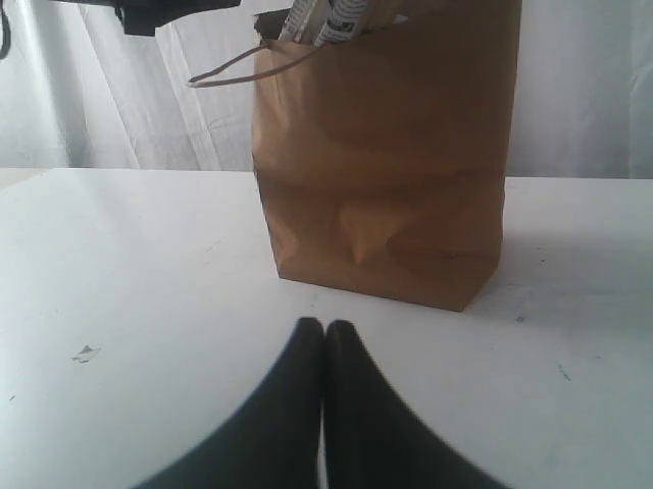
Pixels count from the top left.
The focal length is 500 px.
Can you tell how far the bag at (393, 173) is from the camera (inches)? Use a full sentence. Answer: Looking through the camera, the bag at (393, 173) is about 17.3 in away.
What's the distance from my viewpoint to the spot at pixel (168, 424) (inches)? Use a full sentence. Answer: The estimated depth of the spot at pixel (168, 424) from the camera is 16.0 in.
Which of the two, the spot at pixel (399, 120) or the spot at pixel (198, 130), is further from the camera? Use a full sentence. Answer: Of the spot at pixel (399, 120) and the spot at pixel (198, 130), the one with the larger depth is the spot at pixel (198, 130).
